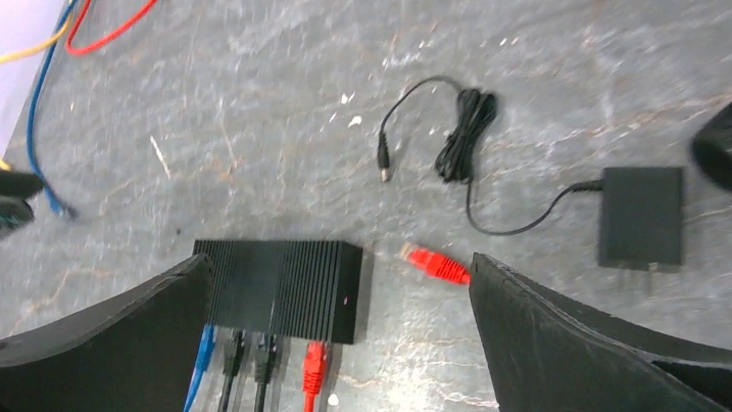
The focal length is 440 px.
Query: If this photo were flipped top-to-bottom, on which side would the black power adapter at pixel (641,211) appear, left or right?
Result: right
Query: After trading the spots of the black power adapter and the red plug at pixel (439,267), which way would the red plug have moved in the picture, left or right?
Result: right
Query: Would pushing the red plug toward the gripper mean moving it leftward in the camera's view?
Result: yes
